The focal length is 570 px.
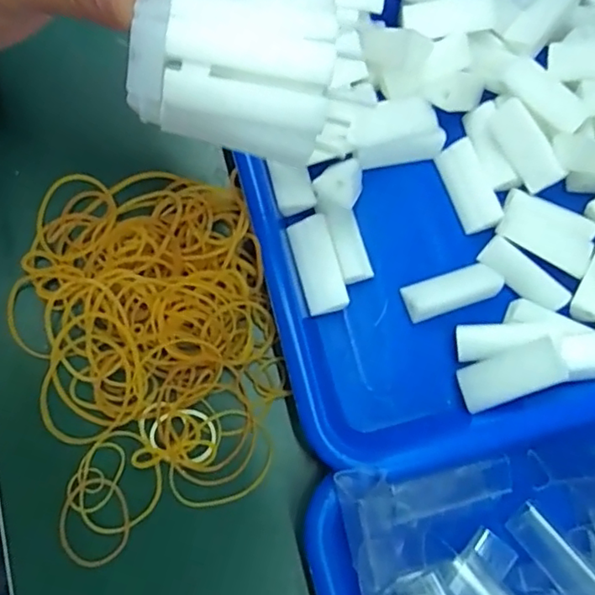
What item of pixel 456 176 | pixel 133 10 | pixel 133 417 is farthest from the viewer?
pixel 456 176

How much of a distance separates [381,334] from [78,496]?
15.8cm

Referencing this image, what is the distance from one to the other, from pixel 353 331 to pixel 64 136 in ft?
0.62

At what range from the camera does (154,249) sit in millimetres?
266

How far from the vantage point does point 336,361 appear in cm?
27.5

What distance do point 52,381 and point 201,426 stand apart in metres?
0.07

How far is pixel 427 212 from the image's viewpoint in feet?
0.97

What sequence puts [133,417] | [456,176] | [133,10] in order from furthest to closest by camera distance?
[456,176], [133,417], [133,10]

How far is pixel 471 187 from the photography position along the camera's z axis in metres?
0.29

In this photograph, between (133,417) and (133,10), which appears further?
(133,417)

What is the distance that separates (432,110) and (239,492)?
0.21m

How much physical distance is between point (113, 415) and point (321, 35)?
18.9 cm

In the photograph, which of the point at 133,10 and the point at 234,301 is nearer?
the point at 133,10

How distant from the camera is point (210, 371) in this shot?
0.27 m

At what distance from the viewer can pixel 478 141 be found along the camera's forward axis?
11.57 inches

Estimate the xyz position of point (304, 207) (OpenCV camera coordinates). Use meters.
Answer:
(0.004, -0.045, 0.283)

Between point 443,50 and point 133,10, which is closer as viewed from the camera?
point 133,10

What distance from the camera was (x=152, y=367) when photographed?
0.874 feet

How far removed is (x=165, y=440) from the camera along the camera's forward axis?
0.26 m

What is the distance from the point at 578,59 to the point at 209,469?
268mm

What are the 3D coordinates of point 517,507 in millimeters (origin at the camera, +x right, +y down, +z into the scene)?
(101, 96, 262)

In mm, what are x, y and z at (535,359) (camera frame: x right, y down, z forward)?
(104, 27, 250)

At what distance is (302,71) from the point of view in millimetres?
156
